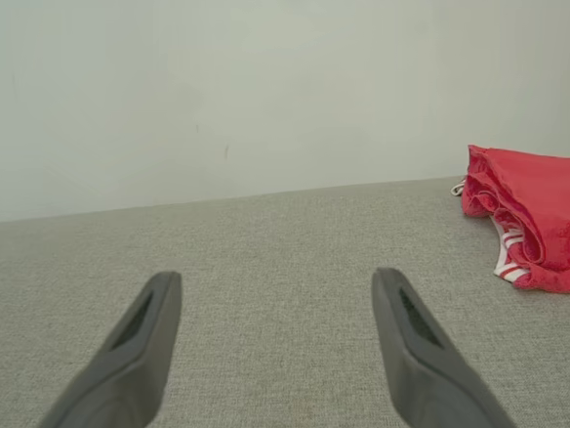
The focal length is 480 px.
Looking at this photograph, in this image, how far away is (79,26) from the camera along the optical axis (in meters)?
0.62

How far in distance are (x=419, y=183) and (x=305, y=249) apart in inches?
7.06

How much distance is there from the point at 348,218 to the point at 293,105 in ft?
0.91

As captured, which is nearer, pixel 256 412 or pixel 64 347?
pixel 256 412

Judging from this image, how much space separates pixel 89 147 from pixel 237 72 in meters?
0.24

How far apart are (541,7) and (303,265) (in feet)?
1.48

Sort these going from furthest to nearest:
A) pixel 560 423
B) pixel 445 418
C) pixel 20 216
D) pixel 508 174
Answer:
pixel 20 216 → pixel 508 174 → pixel 560 423 → pixel 445 418

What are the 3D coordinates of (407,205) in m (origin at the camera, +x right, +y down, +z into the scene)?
(0.105, -0.007, 0.409)

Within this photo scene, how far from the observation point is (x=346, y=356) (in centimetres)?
24.9

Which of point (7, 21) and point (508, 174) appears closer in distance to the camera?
point (508, 174)

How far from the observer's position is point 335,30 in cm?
59.6

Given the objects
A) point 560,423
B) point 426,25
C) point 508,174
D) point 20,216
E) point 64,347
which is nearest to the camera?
point 560,423

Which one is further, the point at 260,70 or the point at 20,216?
the point at 20,216

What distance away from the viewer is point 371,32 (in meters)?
0.59

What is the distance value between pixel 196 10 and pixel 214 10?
0.02m

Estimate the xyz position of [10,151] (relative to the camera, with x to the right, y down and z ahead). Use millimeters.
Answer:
(-392, -88, 700)

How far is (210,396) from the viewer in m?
0.24

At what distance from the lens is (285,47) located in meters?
0.61

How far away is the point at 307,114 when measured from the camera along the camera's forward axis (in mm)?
637

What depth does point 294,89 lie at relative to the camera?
24.66 inches

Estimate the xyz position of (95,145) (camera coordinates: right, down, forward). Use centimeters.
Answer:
(-26.3, -9.5, 68.3)

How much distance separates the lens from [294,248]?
1.180 feet

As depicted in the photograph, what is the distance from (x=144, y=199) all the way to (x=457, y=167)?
43.9cm
